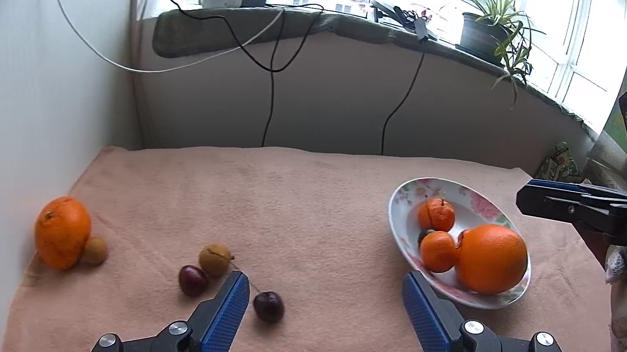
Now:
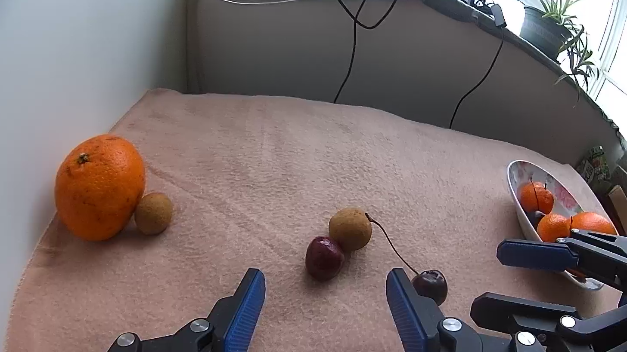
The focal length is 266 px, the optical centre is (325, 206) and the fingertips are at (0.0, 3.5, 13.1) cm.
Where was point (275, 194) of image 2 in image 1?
[173, 234]
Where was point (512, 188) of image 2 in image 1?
[393, 210]
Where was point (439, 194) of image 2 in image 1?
[315, 223]
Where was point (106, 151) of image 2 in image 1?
[62, 210]
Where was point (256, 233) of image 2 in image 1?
[155, 263]
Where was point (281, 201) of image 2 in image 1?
[176, 239]
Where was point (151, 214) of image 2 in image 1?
[93, 251]
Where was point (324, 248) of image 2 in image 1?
[187, 274]
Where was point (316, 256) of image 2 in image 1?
[184, 280]
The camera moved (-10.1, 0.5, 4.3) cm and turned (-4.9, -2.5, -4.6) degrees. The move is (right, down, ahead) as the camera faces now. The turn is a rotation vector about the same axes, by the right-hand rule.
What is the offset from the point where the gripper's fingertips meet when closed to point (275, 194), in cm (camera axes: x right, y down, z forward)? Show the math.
In image 1: (173, 234)
Lens distortion: too large to triangulate
Depth ≈ 18.7 cm
Right of the camera = (x - centre x) * depth / focal length = (275 - 325) * 18.7 / 266 = -3.5 cm
Down from the camera = (y - centre y) * depth / focal length = (194 - 206) * 18.7 / 266 = -0.8 cm
From the fingertips = (right, down, depth) - fingertips = (-3.5, -0.8, 18.7) - (0.0, 3.5, 13.1) = (-3.5, -4.3, 5.6) cm
Between the fingers? no
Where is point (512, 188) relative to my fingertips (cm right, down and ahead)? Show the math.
In image 1: (393, 210)
Lens distortion: too large to triangulate
Depth ≈ 20.2 cm
Right of the camera ≈ 17.4 cm
Down from the camera ≈ -1.7 cm
From the fingertips = (right, down, depth) - fingertips = (17.4, -1.7, 20.2) - (0.0, 3.5, 13.1) = (17.4, -5.2, 7.1) cm
Between the fingers? no
